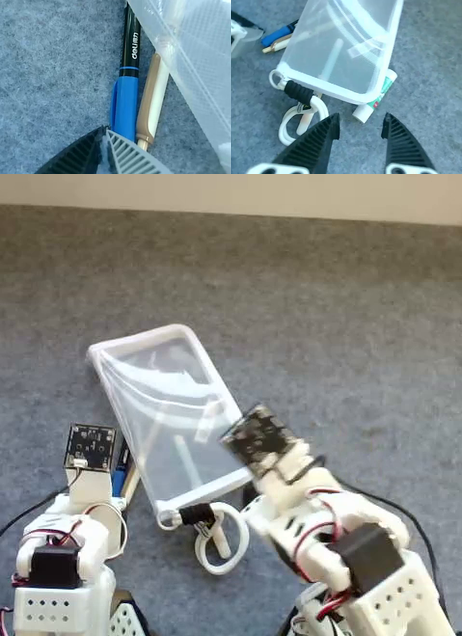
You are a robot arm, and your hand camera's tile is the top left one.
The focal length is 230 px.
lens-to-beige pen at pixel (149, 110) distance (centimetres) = 13
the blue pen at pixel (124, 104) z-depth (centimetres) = 13
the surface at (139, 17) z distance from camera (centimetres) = 13
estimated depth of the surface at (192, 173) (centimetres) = 13
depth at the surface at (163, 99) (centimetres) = 13
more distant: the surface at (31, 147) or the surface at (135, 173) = surface at (31, 147)
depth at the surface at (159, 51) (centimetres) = 13
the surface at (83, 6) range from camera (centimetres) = 15
